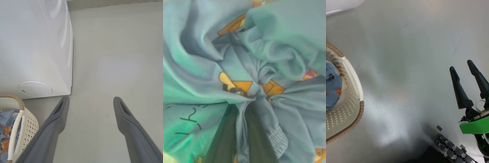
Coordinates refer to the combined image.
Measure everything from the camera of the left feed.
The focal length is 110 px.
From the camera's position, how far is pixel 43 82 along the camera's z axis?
349mm

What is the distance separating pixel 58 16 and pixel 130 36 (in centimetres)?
42.4

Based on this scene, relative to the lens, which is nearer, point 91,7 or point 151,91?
point 151,91

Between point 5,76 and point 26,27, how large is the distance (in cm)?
18.3

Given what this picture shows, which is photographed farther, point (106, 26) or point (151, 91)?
point (106, 26)

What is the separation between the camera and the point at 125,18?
0.70 meters

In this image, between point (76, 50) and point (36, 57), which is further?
point (76, 50)

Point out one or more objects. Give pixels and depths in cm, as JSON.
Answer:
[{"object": "washing machine", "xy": [11, 45], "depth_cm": 23.5}]

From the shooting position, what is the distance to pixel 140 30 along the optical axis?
0.61 metres

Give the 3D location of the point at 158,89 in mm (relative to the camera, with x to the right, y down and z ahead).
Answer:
(287, 32, 400)

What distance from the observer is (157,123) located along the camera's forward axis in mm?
339

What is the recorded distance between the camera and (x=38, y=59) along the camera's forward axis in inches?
10.67

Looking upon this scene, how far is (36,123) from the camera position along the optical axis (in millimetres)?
353

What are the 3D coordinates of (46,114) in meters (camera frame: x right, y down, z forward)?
(-0.126, 0.120, 0.408)

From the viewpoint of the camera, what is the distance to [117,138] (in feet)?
1.10

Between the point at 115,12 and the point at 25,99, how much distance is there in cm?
77.6

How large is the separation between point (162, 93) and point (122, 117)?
0.41 meters

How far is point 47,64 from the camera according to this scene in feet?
0.93
